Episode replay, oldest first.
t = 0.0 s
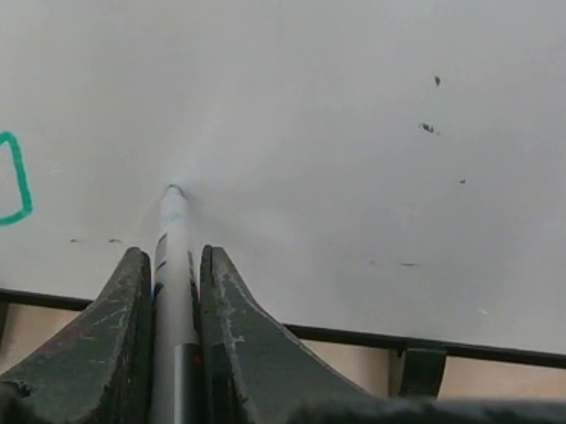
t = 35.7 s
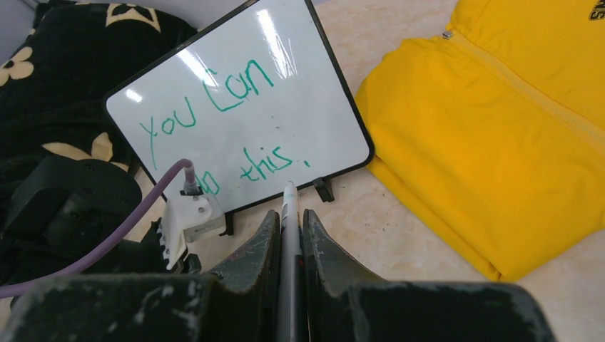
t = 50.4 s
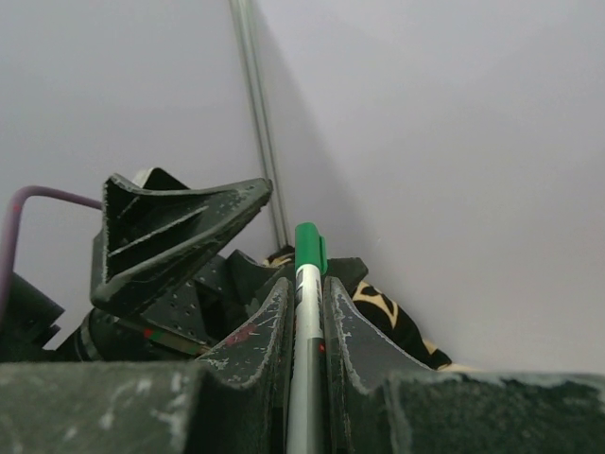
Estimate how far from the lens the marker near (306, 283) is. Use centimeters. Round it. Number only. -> 15
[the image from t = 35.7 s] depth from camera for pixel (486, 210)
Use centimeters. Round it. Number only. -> 28
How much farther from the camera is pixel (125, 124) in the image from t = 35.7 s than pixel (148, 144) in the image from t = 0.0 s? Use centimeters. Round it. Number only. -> 21
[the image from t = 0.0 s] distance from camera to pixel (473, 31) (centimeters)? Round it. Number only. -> 17
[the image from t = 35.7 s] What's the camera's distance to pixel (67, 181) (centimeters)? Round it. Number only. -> 22
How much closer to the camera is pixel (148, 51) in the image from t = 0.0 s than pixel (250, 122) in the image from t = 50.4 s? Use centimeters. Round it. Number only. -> 78
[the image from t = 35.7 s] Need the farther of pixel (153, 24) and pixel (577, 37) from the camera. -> pixel (153, 24)
